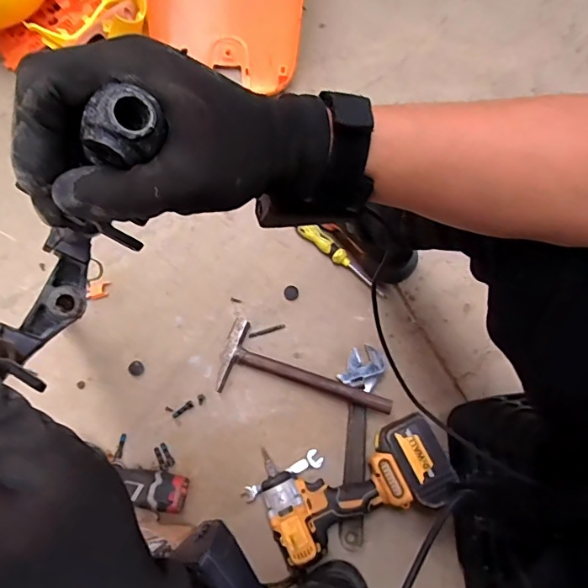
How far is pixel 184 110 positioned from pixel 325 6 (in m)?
0.964

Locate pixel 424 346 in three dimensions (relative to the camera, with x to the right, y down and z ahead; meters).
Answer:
(0.218, 0.087, 0.785)

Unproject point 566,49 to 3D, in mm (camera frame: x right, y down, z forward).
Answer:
(570, -512, 974)

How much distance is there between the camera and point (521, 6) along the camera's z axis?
999 mm

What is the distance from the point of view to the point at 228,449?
0.737 metres

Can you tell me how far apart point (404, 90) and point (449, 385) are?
579 millimetres

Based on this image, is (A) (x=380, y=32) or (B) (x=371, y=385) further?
(A) (x=380, y=32)

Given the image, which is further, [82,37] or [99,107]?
[82,37]

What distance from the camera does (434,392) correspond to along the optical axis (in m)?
0.760

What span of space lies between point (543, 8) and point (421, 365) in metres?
0.818

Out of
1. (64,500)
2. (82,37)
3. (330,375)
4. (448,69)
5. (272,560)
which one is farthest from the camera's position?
(448,69)

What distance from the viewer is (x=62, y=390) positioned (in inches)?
30.30

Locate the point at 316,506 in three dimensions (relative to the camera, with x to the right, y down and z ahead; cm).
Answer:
(3.2, 29.9, 66.4)

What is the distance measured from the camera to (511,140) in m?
0.253

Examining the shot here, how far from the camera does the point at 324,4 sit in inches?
39.21

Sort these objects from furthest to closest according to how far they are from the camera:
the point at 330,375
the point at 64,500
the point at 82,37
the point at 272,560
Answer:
1. the point at 82,37
2. the point at 330,375
3. the point at 272,560
4. the point at 64,500

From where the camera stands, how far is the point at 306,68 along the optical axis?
920mm

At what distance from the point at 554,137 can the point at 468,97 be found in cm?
79.0

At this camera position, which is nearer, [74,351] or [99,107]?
[99,107]

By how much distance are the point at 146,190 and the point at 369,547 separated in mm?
660

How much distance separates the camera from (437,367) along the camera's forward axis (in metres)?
0.773

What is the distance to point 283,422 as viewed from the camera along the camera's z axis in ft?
2.449

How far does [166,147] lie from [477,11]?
1078 millimetres
